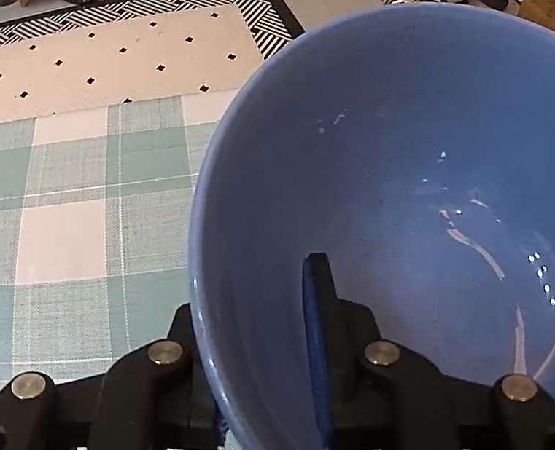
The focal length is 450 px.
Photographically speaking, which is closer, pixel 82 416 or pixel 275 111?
pixel 82 416

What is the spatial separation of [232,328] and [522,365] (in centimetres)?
14.0

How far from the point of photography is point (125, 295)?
39.8cm

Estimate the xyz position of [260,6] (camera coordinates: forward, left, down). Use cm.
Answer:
(161.5, 6.6, -86.0)

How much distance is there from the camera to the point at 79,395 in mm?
78

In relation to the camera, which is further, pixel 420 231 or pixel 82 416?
pixel 420 231

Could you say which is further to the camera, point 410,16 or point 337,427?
point 410,16

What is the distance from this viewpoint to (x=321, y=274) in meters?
0.121

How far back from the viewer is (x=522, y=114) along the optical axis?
0.179 metres

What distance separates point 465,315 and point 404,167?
7.3cm

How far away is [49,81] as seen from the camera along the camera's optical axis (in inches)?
51.53

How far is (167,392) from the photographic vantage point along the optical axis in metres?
0.082

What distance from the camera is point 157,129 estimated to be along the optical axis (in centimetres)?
51.0

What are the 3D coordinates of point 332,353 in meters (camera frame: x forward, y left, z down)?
(0.090, -0.011, 0.027)

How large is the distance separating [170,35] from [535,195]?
1527 mm

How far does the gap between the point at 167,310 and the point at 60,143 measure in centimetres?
25.6

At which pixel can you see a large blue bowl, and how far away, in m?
(434, 203), 0.200 m

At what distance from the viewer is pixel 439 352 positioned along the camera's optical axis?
6.89 inches
